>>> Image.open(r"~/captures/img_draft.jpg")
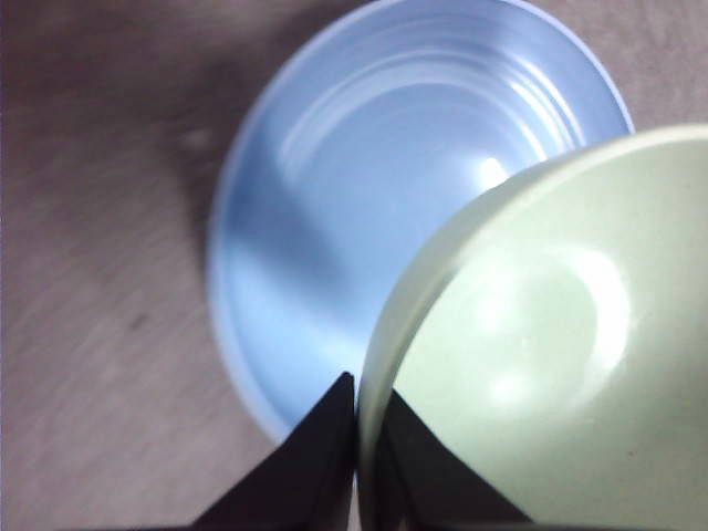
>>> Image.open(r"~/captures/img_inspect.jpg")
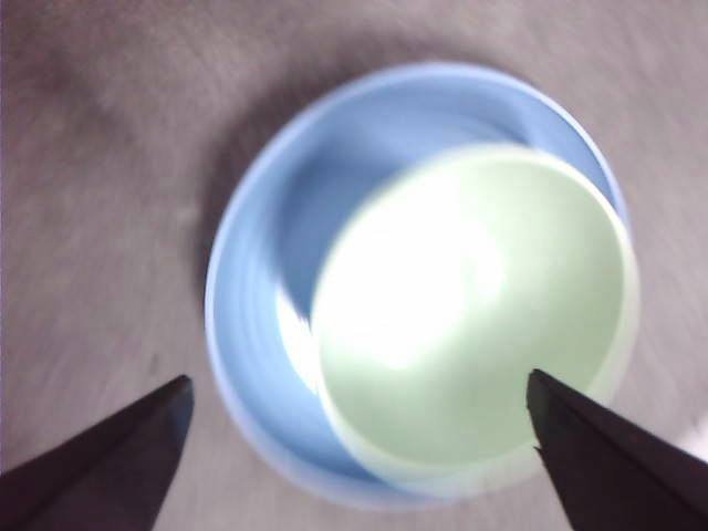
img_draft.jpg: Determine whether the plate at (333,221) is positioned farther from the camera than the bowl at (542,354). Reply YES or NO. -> YES.
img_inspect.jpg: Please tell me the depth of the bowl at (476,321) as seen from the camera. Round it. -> 25 centimetres.
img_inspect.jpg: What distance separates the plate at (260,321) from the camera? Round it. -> 22 centimetres.
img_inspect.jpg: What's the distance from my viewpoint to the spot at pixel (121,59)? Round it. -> 19 centimetres.
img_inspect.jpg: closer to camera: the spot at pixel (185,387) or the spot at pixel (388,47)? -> The spot at pixel (185,387).
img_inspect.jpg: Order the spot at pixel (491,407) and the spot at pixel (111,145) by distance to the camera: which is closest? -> The spot at pixel (111,145).
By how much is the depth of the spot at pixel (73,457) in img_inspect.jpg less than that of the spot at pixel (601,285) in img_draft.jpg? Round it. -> 8 centimetres.
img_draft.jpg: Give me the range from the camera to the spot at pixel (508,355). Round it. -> 17 centimetres.
